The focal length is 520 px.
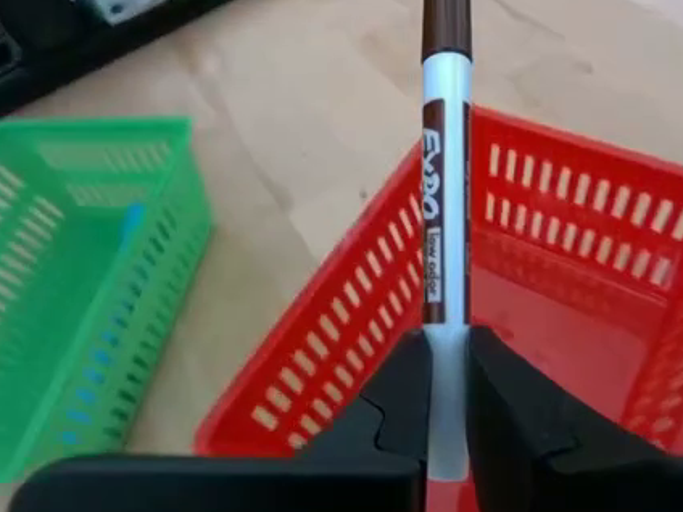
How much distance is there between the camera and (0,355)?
24.6 cm

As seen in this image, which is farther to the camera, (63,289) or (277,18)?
(277,18)

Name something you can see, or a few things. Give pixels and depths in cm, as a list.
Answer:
- white marker [437, 194]: 10.1 cm

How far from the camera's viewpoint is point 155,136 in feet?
0.745

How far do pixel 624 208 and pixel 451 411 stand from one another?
12.3 cm

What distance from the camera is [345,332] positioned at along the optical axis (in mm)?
178

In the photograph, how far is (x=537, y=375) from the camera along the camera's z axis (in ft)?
0.256

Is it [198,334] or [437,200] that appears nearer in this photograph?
[437,200]

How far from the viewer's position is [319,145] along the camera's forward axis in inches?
10.79

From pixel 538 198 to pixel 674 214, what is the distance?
4.6cm

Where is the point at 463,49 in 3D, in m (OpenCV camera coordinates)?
(0.025, -0.042, 0.103)

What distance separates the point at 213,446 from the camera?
14.6 centimetres

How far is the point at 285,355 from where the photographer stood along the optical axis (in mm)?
161

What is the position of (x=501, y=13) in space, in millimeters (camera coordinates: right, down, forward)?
(94, -142, 298)

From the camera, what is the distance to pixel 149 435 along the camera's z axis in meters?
0.210

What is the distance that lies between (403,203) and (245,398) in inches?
3.28

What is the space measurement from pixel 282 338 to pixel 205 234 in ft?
0.362

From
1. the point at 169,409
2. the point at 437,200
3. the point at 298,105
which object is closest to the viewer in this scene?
the point at 437,200
